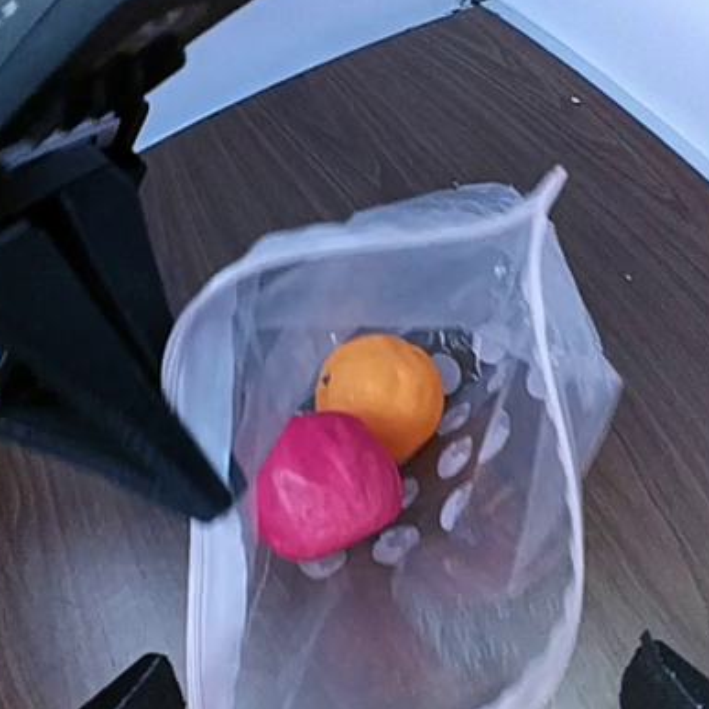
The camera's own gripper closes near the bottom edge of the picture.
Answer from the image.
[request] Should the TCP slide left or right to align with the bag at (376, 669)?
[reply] left
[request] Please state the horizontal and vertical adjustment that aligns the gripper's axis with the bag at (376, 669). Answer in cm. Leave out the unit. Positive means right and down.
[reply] -1.1, 20.5
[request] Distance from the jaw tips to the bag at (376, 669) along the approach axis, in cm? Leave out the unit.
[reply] 16.1
